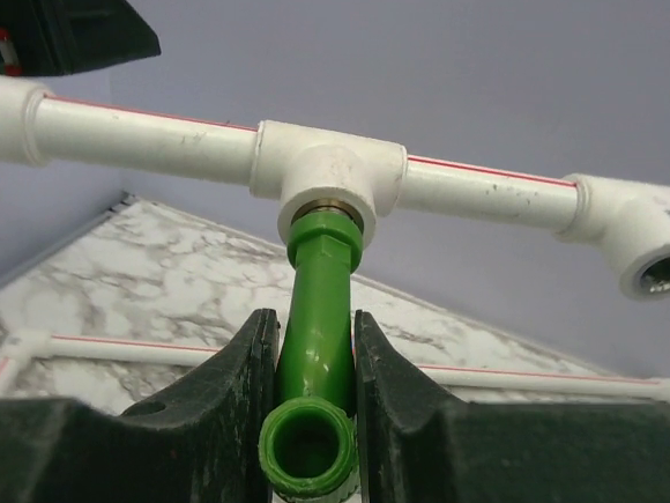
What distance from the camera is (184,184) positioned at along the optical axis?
794 millimetres

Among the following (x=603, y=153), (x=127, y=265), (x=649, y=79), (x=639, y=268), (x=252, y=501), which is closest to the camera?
(x=252, y=501)

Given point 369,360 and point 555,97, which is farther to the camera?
point 555,97

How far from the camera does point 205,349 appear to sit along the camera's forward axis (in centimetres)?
56.2

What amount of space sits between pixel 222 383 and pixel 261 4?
0.614 m

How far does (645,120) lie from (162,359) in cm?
62.2

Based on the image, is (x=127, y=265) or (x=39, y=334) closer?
(x=39, y=334)

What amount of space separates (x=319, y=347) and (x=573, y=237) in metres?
0.153

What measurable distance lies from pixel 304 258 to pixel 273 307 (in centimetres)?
52.4

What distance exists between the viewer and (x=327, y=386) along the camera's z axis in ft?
0.376

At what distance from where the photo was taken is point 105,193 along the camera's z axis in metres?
0.807

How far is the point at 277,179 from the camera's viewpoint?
18.7 centimetres

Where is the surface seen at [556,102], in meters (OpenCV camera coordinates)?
(0.259, -0.174, 0.531)

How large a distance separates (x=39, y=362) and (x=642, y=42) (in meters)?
0.751

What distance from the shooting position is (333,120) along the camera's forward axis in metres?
0.640

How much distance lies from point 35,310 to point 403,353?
19.39 inches

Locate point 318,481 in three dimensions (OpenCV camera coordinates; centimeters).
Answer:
(-0.4, 4.8, 9.3)

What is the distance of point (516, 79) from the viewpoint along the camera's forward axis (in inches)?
20.97

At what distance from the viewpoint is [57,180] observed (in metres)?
0.693

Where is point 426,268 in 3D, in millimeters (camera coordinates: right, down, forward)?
(145, 28, 715)

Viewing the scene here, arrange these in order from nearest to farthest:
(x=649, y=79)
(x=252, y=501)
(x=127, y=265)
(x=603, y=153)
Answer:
(x=252, y=501)
(x=649, y=79)
(x=603, y=153)
(x=127, y=265)

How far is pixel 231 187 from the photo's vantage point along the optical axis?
30.06 inches
